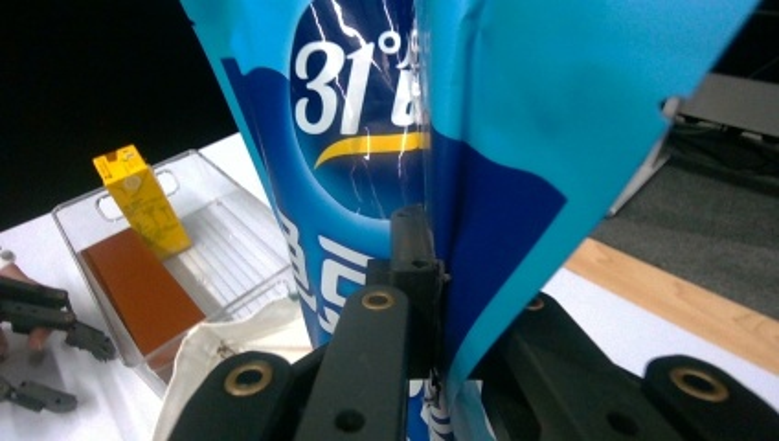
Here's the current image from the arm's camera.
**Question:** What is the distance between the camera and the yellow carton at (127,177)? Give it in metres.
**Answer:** Roughly 0.379 m.

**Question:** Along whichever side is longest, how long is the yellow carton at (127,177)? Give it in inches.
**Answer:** Roughly 4.7 in.

